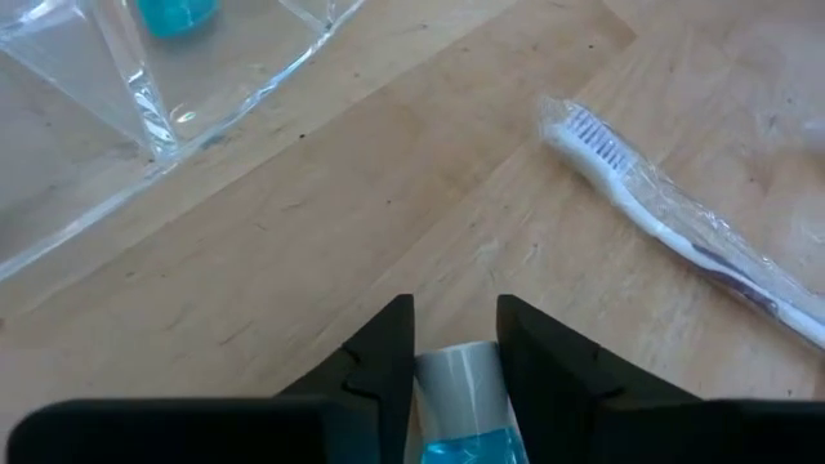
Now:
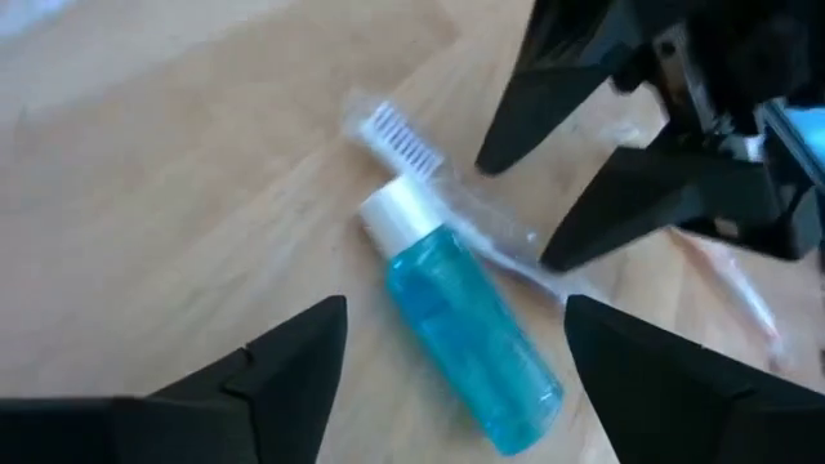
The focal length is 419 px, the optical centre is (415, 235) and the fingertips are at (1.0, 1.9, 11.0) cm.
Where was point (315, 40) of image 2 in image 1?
[502, 54]
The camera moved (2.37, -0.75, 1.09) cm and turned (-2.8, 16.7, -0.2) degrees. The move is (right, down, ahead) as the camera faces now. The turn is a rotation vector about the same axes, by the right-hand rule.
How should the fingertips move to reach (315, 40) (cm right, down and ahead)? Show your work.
In image 1: (502, 54)
Lens distortion: small
Corrected for the turn = (502, 54) rotated by (2.8, -16.7, 0.2) degrees = (380, 33)
Parallax in x = 380 - 315 = 65 px
Pixels from centre = 380 - 415 = -35 px
Depth = (focal length * move right - pixels from centre * move ahead) / parallax = (419 * 2.37 - (-35) * 1.09) / 65 = (993.03 - (-38.15)) / 65 = 1031.18 / 65 = 15.9 cm
Right of the camera = (x - centre x) * depth / focal length = (315 - 415) * 15.9 / 419 = -3.8 cm
Down from the camera = (y - centre y) * depth / focal length = (40 - 235) * 15.9 / 419 = -7.4 cm
From the fingertips = (right, down, depth) - fingertips = (-3.8, -7.4, 15.9) - (1.0, 1.9, 11.0) = (-4.8, -9.3, 4.9) cm
Would closing now pinch that exact spot? no
